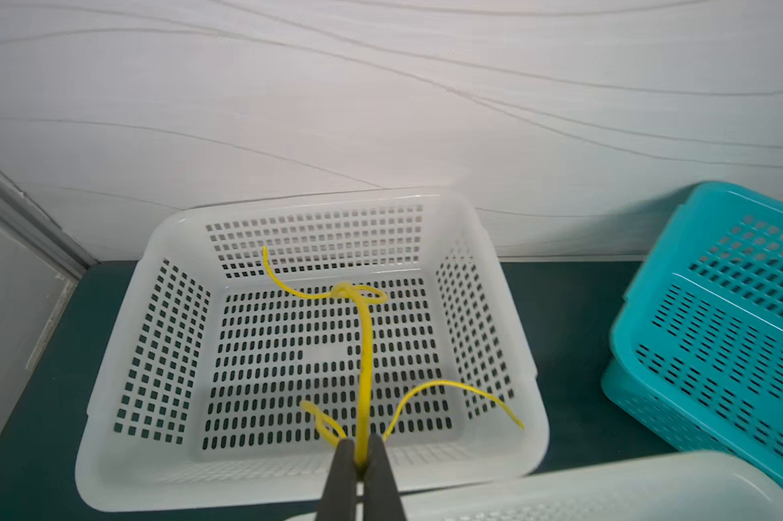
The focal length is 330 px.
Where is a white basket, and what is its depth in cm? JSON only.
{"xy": [200, 434], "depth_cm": 34.3}
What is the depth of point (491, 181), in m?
0.35
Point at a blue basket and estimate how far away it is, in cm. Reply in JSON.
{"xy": [722, 372], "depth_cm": 34.5}
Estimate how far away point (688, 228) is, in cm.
32.1
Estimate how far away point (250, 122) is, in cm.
29.6
